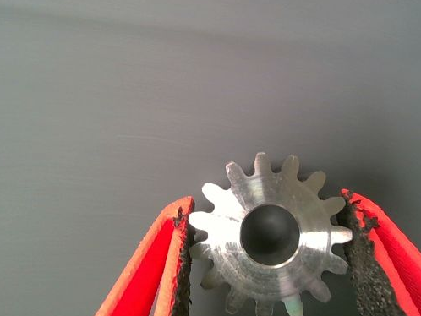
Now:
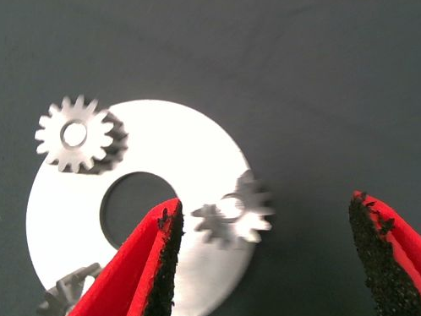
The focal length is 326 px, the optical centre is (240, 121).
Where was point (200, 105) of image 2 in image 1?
out of view
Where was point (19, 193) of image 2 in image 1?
out of view
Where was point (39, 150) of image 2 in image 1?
out of view
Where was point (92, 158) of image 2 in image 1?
out of view
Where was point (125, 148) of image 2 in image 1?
out of view
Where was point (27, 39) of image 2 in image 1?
out of view
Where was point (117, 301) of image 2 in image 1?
on the gripper
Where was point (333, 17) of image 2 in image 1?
out of view
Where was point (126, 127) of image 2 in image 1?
out of view
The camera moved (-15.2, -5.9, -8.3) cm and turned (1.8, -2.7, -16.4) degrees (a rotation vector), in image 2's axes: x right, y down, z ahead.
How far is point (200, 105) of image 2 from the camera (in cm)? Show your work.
Match in image 1: out of view, so can't triangulate
Estimated depth: about 20.8 cm
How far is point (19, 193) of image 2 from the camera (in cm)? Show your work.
Match in image 1: out of view, so can't triangulate
Estimated depth: about 19.2 cm
